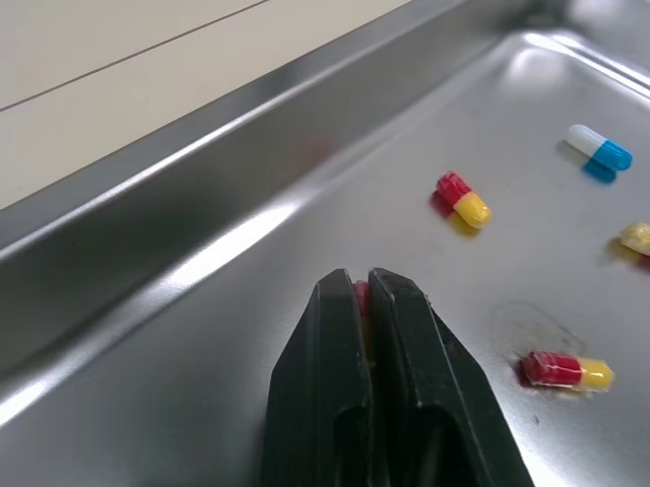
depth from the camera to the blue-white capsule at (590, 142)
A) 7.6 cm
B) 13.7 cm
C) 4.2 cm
B

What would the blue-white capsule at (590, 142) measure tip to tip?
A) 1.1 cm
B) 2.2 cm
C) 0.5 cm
B

